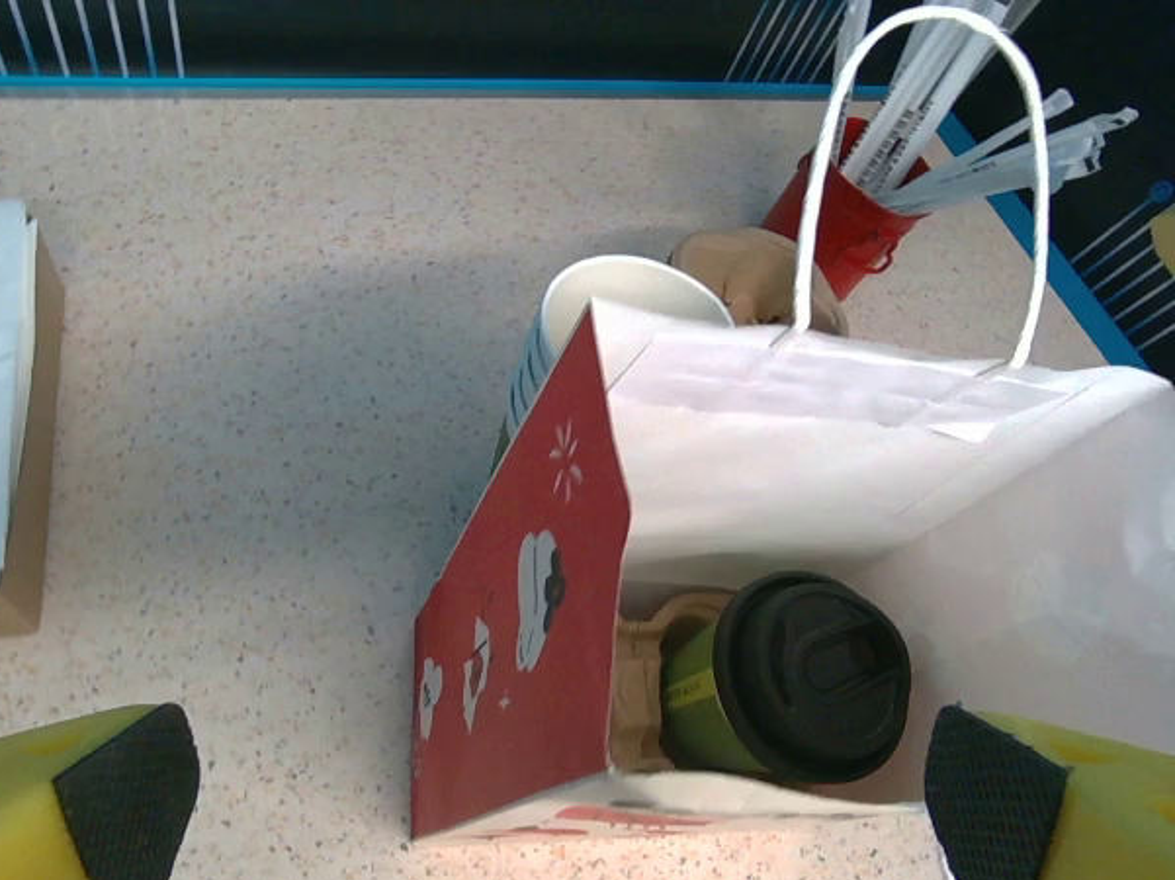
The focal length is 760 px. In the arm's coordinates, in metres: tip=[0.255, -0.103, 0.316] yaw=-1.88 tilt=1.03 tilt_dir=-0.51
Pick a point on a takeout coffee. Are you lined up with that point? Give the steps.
Takeout coffee: at (794, 685)
Where the gripper would land if lowered straight down: (357, 864)
Error right in the image ~ 0.152 m
Error up in the image ~ 0.061 m
Image right, in the arm's axes = (cos(yaw), sin(yaw)) = (cos(-1.88), sin(-1.88)) = (-0.304, -0.953)
Image up, in the arm's axes = (-sin(yaw), cos(yaw)) = (0.953, -0.304)
Move = error right * image right + error up * image up = 0.152 * (-0.304, -0.953) + 0.061 * (0.953, -0.304) = (0.012, -0.163) m
Target = tip + move = (0.255, -0.103) + (0.012, -0.163) = (0.267, -0.266) m
Distance to move = sqrt(0.012**2 + (-0.163)**2) = 0.163 m
Lined up (within 0.02 m)? 0.163 >= 0.02, so no
